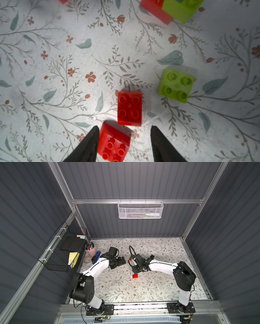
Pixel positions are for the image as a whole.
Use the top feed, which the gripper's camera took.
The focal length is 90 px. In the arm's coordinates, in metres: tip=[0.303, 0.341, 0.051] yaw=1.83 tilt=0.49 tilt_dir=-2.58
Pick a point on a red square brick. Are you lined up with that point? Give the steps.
Red square brick: pixel (129, 108)
Spot straight below the gripper: (129, 121)
Offset right in the image: about 0.000 m
Offset up in the image: about 0.016 m
Image right, in the arm's axes = (cos(yaw), sin(yaw)) = (cos(1.83), sin(1.83)) = (-0.256, 0.967)
Image up, in the arm's axes = (-sin(yaw), cos(yaw)) = (-0.967, -0.256)
Move = offset right * image right + offset up * image up = 0.000 * (-0.256, 0.967) + 0.016 * (-0.967, -0.256) = (-0.015, -0.004) m
Target = tip + move = (0.303, 0.341) + (-0.015, -0.004) = (0.288, 0.337) m
Distance to move = sqrt((-0.015)^2 + (-0.004)^2) = 0.016 m
Lined up (within 0.02 m)? 0.016 < 0.02, so yes
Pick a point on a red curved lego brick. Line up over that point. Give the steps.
Red curved lego brick: pixel (114, 143)
Spot straight below the gripper: (129, 121)
Offset right in the image: about -0.020 m
Offset up in the image: about -0.028 m
Image right, in the arm's axes = (cos(yaw), sin(yaw)) = (cos(1.83), sin(1.83)) = (-0.256, 0.967)
Image up, in the arm's axes = (-sin(yaw), cos(yaw)) = (-0.967, -0.256)
Move = offset right * image right + offset up * image up = -0.020 * (-0.256, 0.967) + (-0.028) * (-0.967, -0.256) = (0.032, -0.012) m
Target = tip + move = (0.303, 0.341) + (0.032, -0.012) = (0.335, 0.329) m
Distance to move = sqrt(0.032^2 + (-0.012)^2) = 0.034 m
Already lined up (within 0.02 m)? 0.034 >= 0.02, so no
